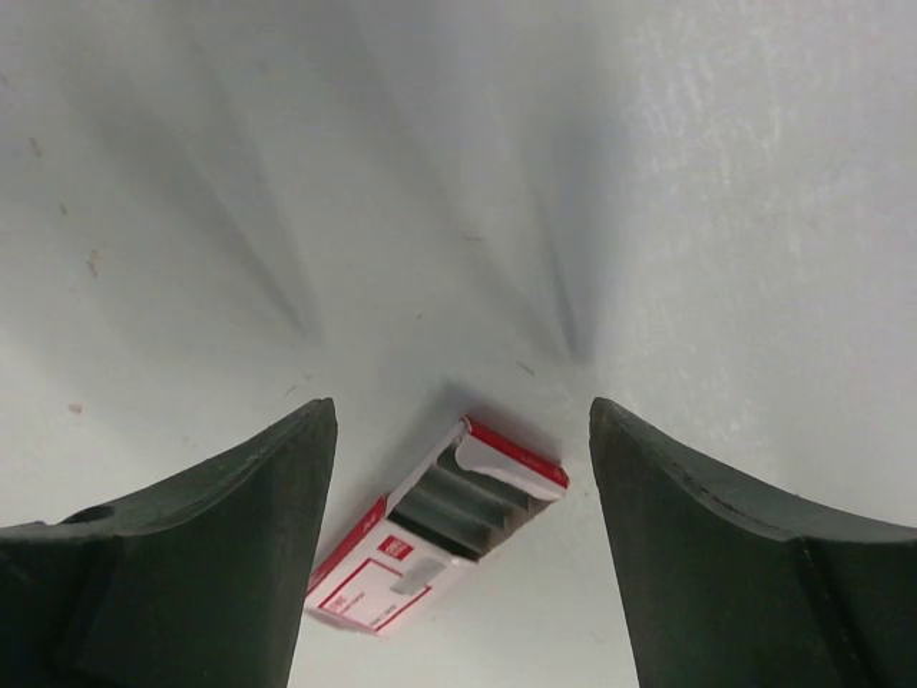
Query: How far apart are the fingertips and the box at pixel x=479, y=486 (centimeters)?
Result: 3.4 centimetres
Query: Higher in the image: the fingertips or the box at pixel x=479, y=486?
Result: the fingertips
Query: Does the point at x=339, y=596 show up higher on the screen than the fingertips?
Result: no
